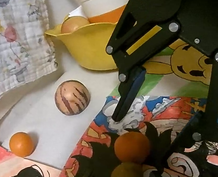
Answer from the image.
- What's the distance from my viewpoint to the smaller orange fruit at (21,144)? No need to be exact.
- about 22 centimeters
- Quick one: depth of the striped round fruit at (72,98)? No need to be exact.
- about 26 centimeters
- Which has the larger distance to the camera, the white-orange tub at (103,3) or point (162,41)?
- the white-orange tub at (103,3)
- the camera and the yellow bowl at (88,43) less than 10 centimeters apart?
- no
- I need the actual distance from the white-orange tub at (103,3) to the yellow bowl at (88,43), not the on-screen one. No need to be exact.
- about 7 centimeters
